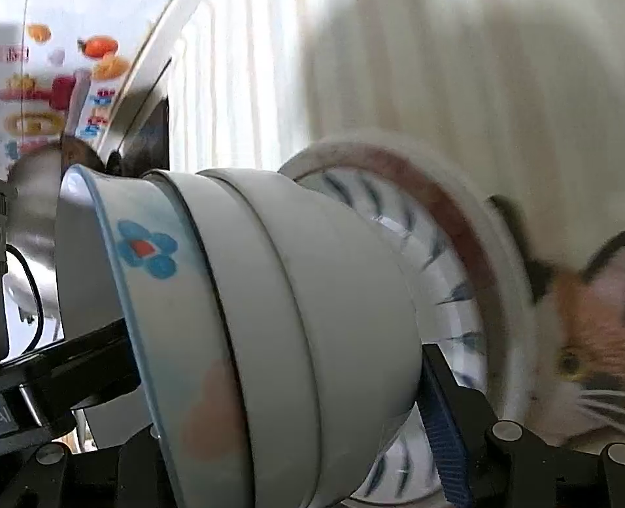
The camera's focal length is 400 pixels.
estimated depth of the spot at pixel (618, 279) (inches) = 4.5
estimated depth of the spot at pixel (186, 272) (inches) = 2.9
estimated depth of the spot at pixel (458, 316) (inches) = 6.8
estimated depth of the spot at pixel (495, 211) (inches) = 6.1
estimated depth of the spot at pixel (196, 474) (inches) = 2.5
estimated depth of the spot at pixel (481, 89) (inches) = 6.1
